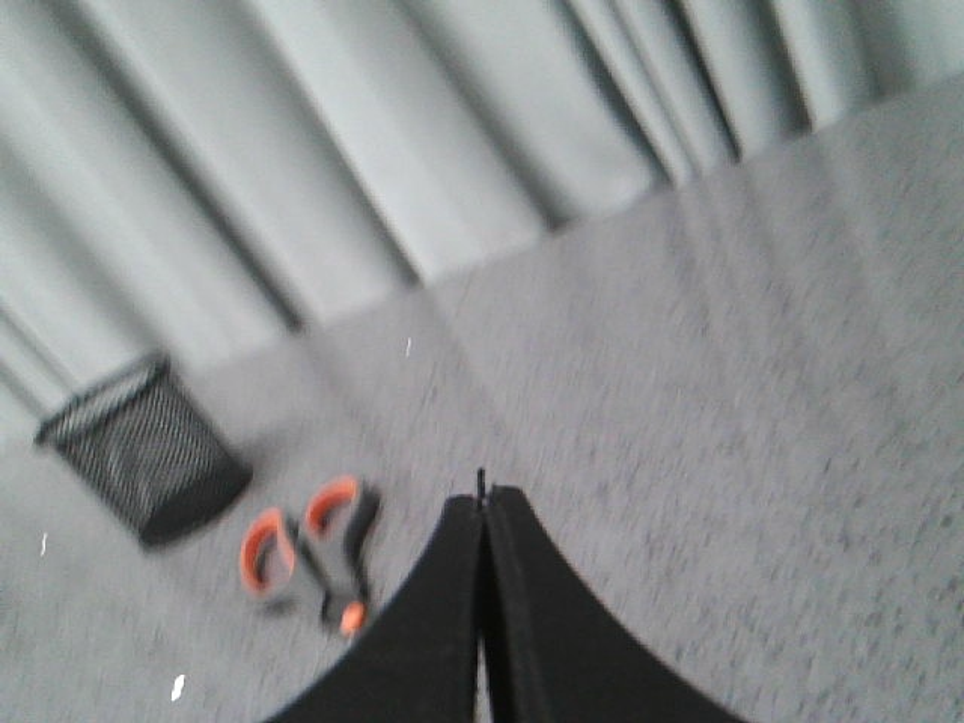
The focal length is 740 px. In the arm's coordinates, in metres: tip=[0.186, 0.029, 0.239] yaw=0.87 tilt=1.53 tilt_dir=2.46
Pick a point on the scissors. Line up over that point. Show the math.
Scissors: at (292, 564)
Going straight down, the gripper lands: below the image
Offset right in the image ≈ -0.158 m
Offset up in the image ≈ 0.195 m
Image right, in the arm's axes = (cos(yaw), sin(yaw)) = (cos(0.87), sin(0.87)) = (0.645, 0.764)
Image up, in the arm's axes = (-sin(yaw), cos(yaw)) = (-0.764, 0.645)
Move = offset right × image right + offset up × image up = -0.158 × (0.645, 0.764) + 0.195 × (-0.764, 0.645) = (-0.251, 0.005) m
New position = tip + move = (0.186, 0.029) + (-0.251, 0.005) = (-0.065, 0.034) m
Distance to move = √((-0.251)² + 0.005²) = 0.251 m
Lined up before moving (within 0.02 m)? 0.251 ≥ 0.02, so no
